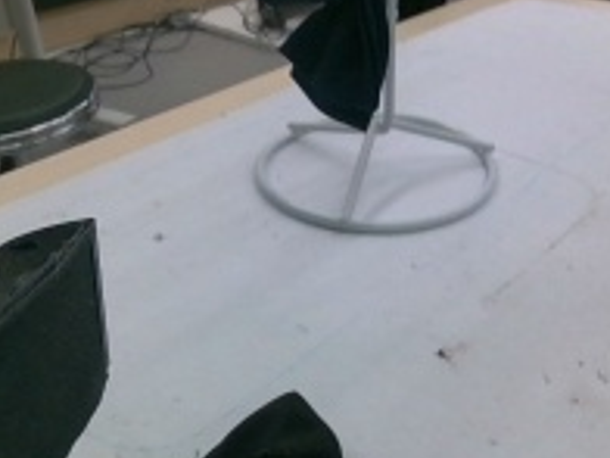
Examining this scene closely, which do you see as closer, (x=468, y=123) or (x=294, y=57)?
(x=294, y=57)

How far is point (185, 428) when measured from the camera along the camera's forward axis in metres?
0.24

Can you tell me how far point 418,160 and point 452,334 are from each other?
0.15 meters

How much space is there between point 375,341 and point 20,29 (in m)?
1.89

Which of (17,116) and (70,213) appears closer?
(70,213)

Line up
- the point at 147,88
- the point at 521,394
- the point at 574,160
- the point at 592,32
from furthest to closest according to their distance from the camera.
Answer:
1. the point at 147,88
2. the point at 592,32
3. the point at 574,160
4. the point at 521,394

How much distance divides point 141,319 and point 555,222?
0.21 metres

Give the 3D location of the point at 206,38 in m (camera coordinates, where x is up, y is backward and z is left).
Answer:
(0.752, -2.670, 0.388)

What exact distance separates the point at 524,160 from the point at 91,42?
257.5 cm

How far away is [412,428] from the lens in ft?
0.77

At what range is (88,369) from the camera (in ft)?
0.30

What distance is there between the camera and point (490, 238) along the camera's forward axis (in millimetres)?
330

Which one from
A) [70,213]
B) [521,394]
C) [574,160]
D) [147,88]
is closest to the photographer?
[521,394]

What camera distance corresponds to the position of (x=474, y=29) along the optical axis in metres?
0.60

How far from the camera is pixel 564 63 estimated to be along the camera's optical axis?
524 millimetres

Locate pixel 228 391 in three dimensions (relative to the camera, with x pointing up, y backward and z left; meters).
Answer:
(-0.061, -0.254, 0.029)

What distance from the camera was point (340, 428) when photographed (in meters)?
0.24

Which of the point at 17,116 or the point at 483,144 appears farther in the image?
the point at 17,116

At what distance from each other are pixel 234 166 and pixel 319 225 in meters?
0.08

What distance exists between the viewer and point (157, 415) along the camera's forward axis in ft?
0.80

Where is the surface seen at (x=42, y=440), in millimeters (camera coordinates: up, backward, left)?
(-25, -79, 31)

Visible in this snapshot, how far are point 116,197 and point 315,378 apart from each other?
17.9cm

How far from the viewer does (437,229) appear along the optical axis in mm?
339
